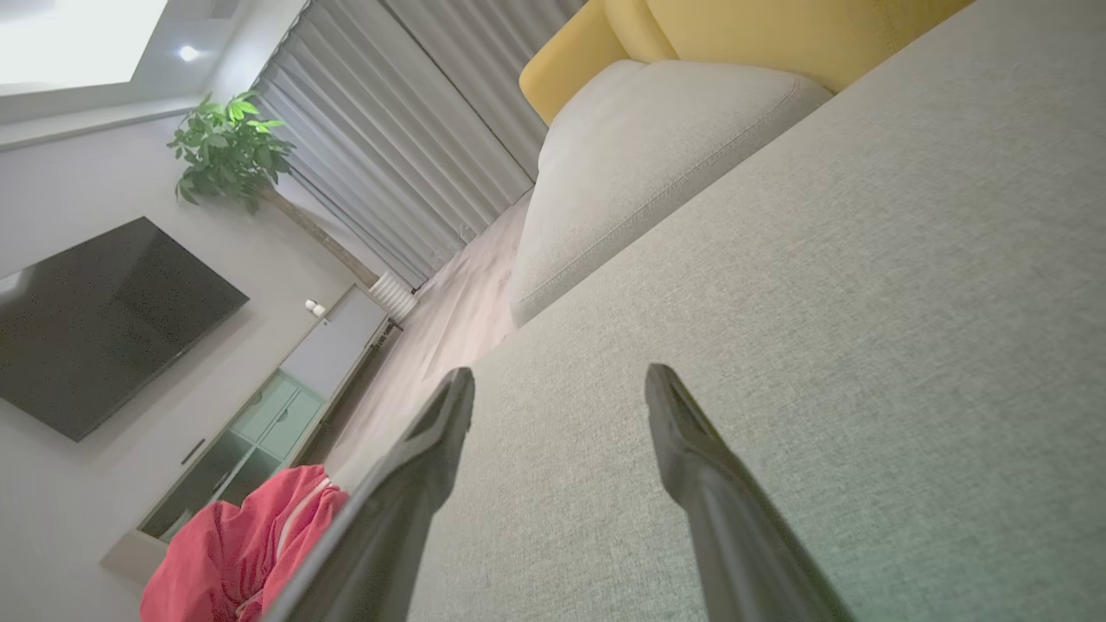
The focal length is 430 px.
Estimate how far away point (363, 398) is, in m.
2.598
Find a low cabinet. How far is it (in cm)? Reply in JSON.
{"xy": [286, 390], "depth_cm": 226.3}
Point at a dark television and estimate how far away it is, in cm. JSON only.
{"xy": [95, 319], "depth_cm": 194.6}
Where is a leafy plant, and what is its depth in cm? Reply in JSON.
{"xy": [228, 150], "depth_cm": 279.8}
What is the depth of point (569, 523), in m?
0.222
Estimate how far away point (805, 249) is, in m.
0.235
